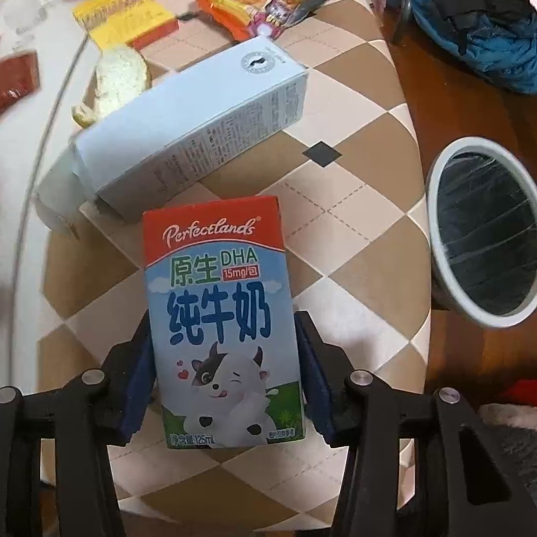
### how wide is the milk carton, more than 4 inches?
No

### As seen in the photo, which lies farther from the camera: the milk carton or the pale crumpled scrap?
The pale crumpled scrap

